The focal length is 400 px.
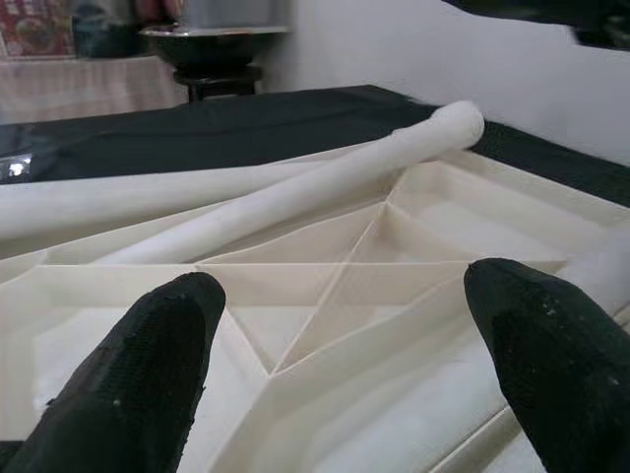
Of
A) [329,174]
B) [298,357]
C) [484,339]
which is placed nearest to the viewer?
[484,339]

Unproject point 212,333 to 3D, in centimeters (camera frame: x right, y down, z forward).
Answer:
(-2.5, 2.2, 9.4)

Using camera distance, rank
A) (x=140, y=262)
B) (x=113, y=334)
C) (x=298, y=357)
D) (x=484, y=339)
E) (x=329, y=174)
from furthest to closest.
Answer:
1. (x=329, y=174)
2. (x=140, y=262)
3. (x=298, y=357)
4. (x=484, y=339)
5. (x=113, y=334)

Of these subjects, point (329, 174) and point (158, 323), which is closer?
point (158, 323)

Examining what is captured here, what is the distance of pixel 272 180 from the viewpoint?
0.34 meters

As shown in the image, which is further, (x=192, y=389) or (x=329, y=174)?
(x=329, y=174)

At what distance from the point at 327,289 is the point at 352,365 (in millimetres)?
54

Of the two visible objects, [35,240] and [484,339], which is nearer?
[484,339]

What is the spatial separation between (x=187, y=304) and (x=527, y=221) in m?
0.32

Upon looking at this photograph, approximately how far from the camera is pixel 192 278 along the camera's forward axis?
95 millimetres

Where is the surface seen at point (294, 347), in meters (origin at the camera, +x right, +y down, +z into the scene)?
(-0.011, 0.054, 0.198)

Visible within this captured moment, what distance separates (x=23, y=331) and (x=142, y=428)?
0.21 m

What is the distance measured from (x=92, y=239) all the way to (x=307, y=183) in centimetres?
16.2

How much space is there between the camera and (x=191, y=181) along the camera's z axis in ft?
1.06

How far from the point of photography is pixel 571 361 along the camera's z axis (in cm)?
6.4

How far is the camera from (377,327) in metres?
0.20

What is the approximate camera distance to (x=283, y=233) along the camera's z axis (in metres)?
0.32

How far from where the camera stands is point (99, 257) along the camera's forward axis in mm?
262

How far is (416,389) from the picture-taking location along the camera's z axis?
18.5 centimetres

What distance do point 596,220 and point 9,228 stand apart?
0.43 meters

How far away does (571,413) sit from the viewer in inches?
2.54

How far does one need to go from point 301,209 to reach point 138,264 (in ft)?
0.42

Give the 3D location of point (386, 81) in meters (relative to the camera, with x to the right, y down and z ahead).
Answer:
(0.153, -0.348, 0.877)
